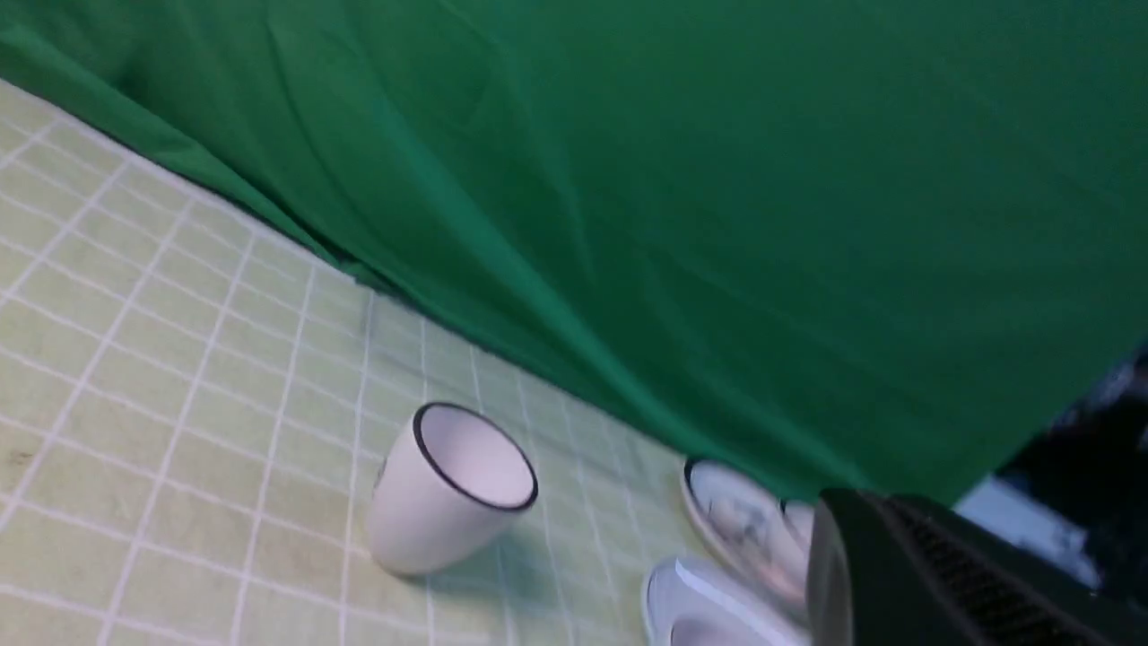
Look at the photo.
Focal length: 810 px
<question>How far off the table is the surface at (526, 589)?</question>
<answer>0.000 metres.</answer>
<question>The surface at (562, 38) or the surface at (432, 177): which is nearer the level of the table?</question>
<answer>The surface at (432, 177).</answer>
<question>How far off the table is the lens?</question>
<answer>0.286 metres.</answer>
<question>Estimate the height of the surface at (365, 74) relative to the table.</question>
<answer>0.129 metres.</answer>
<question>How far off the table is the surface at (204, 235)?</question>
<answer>0.000 metres.</answer>
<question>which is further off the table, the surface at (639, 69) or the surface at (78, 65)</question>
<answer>The surface at (639, 69).</answer>
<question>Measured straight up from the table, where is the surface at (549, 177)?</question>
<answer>0.146 metres.</answer>
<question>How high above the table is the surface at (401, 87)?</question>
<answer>0.135 metres.</answer>
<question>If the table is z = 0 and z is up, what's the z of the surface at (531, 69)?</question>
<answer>0.203 metres.</answer>
